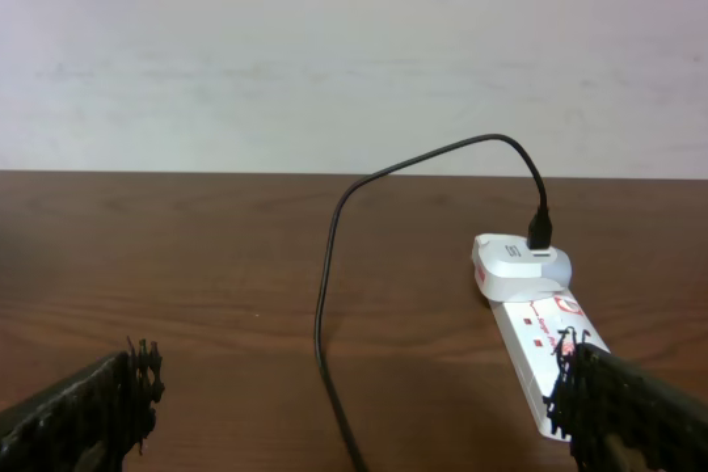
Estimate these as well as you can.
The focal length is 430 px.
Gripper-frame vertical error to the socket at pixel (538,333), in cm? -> down by 12.0 centimetres
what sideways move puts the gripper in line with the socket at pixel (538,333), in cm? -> right by 13.9 centimetres
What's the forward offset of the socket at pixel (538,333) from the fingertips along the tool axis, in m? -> 0.176 metres
